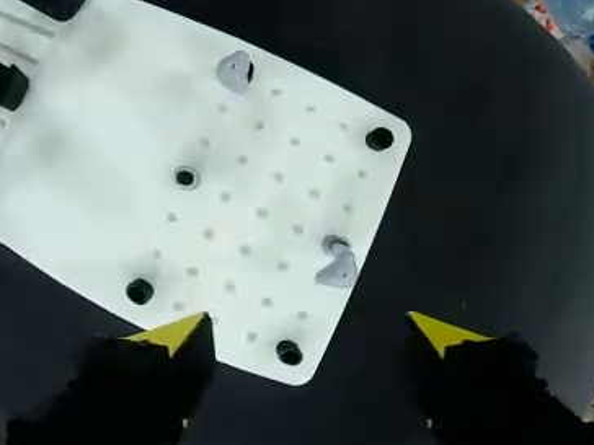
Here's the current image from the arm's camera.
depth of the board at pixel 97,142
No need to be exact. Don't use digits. Fifteen centimetres
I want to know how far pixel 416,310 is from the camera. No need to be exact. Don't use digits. Nineteen centimetres
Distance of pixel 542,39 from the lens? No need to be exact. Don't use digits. Twenty-one centimetres
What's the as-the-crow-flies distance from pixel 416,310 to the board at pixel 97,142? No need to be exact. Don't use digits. Twenty centimetres
